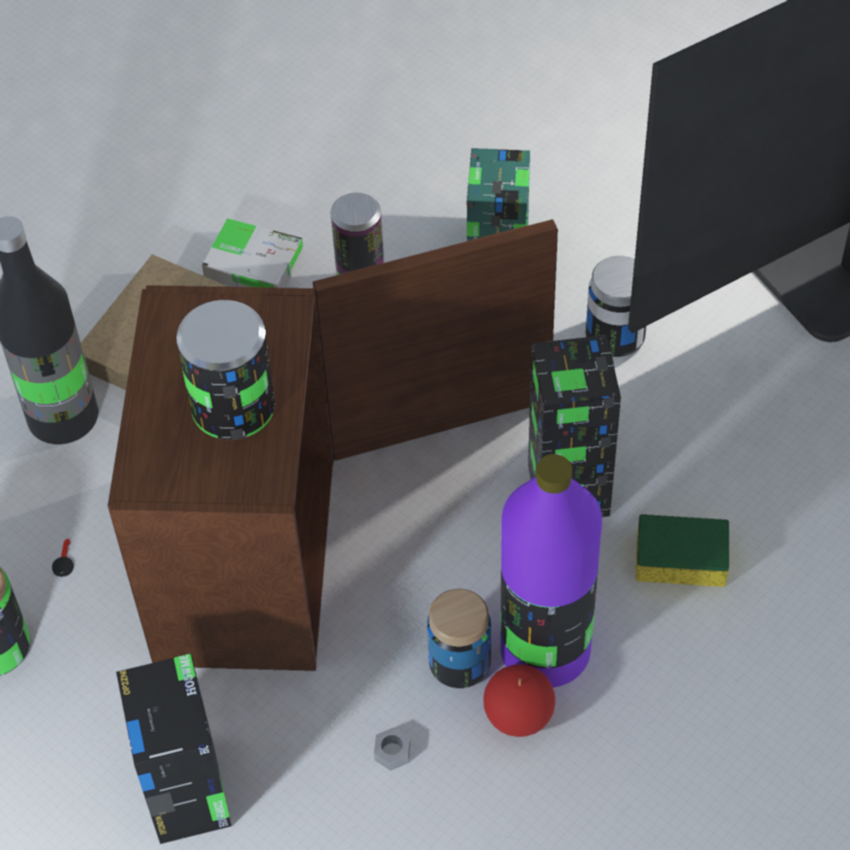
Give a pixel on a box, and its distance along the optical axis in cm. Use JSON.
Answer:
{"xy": [575, 410], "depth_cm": 187.6}

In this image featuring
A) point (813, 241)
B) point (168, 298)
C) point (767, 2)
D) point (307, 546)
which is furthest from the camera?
point (767, 2)

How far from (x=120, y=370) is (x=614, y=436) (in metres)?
0.543

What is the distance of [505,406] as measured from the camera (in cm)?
209.7

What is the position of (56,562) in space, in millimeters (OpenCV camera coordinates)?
(-369, 137, 2018)

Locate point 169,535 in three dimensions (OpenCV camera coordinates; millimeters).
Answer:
(-222, 96, 1750)

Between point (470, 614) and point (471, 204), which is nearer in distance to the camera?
point (470, 614)

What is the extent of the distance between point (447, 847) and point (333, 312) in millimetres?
503

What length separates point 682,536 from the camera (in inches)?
77.86

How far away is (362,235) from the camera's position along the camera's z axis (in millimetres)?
2099

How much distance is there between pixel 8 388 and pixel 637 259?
68.6cm

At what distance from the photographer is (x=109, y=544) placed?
203.2 cm

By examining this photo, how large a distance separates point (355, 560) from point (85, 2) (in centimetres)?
88.0

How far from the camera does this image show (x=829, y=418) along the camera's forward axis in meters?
2.099

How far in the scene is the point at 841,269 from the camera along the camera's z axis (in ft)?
7.216

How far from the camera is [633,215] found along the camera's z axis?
2.265 meters

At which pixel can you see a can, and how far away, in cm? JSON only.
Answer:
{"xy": [356, 232], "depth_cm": 209.4}

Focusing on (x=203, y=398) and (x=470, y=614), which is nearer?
(x=203, y=398)

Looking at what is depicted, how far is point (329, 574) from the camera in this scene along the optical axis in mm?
2006
